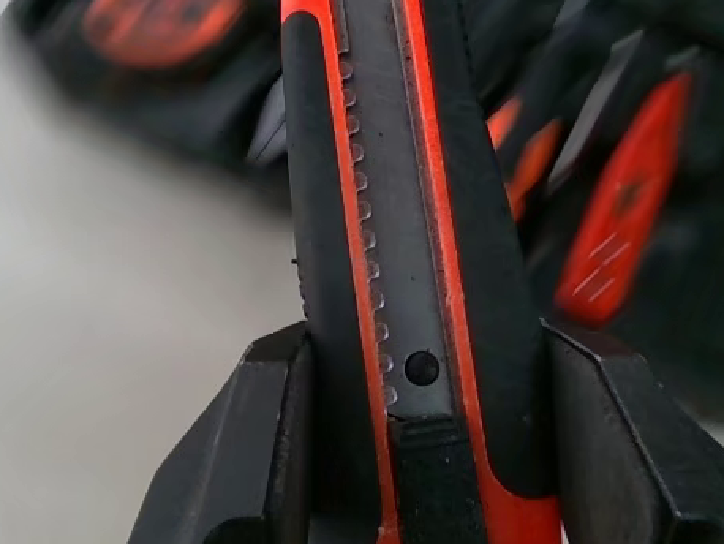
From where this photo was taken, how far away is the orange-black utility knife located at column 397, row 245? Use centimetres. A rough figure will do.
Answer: About 10 centimetres from the camera.
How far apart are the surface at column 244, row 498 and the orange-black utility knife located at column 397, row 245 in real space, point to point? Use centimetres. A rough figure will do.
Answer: About 5 centimetres, straight-line.
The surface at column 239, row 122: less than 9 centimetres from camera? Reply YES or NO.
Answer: NO
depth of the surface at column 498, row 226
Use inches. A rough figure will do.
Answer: 4 inches.
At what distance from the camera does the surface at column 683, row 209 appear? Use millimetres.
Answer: 195 millimetres.
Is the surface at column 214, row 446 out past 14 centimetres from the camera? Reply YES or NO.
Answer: NO
